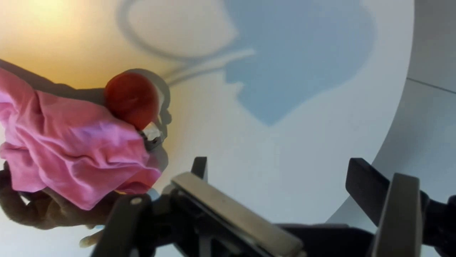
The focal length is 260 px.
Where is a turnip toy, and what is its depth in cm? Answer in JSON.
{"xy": [131, 100], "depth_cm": 34.2}
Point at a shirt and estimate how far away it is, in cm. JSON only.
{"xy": [71, 142], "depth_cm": 34.6}
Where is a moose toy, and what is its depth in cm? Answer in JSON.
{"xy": [53, 210], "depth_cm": 39.1}
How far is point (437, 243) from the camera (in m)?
0.117
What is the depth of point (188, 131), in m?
0.456
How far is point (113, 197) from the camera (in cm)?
43.6
